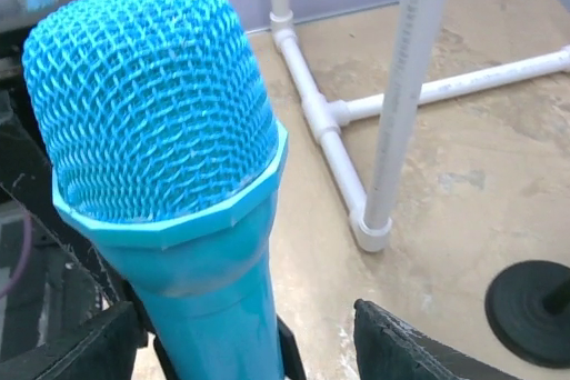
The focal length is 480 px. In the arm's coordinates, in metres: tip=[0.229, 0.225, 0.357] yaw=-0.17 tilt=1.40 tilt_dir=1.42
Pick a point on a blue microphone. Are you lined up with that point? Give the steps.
Blue microphone: at (163, 135)
Where the gripper would land if it went straight down: (243, 313)
Error right in the image ≈ -0.002 m
Error up in the image ≈ -0.005 m (measured parallel to the ground, though from here the point appears above the landing spot)
Image right, in the arm's axes = (cos(yaw), sin(yaw)) = (cos(-0.17), sin(-0.17)) = (0.986, -0.169)
Image up, in the arm's axes = (-sin(yaw), cos(yaw)) = (0.169, 0.986)
Move = error right × image right + error up × image up = -0.002 × (0.986, -0.169) + (-0.005) × (0.169, 0.986) = (-0.003, -0.005) m
Target = tip + move = (0.229, 0.225) + (-0.003, -0.005) = (0.226, 0.220) m
Distance to move = √((-0.003)² + (-0.005)²) = 0.006 m
Lined up (within 0.02 m)? 0.006 < 0.02, so yes
